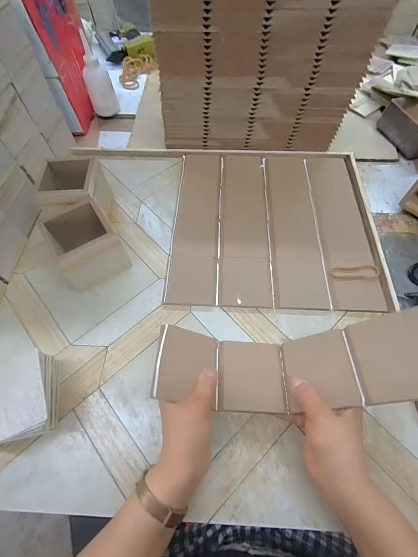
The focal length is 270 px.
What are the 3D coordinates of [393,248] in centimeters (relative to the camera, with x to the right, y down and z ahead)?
(31.6, -5.2, 45.8)

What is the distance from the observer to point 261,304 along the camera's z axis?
41.2cm

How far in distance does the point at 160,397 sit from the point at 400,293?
1.254ft

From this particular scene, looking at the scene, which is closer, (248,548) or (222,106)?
(248,548)

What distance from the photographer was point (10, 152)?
43.4cm

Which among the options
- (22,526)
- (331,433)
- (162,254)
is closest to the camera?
(331,433)

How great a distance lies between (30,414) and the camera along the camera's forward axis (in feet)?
0.954

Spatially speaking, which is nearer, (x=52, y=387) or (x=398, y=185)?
(x=52, y=387)

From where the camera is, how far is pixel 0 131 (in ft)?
1.350

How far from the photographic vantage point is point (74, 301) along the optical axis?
0.424 meters

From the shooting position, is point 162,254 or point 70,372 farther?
point 162,254

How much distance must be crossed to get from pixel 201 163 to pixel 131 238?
0.224m

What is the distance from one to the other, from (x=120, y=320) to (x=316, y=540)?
0.428m

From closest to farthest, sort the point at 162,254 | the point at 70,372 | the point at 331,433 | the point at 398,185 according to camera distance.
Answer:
the point at 331,433 → the point at 70,372 → the point at 162,254 → the point at 398,185

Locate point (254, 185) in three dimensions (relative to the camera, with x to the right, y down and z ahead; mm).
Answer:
(90, -185, 532)

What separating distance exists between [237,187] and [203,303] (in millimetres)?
256

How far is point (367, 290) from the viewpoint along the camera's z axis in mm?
409

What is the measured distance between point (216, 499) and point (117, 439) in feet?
0.440

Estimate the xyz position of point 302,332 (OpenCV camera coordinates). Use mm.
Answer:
(137, 79, 389)

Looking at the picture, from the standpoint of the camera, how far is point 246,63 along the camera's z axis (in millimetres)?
433

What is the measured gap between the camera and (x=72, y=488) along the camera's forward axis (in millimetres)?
308

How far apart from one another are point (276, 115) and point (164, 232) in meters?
0.306

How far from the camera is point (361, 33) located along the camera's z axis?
1.278ft
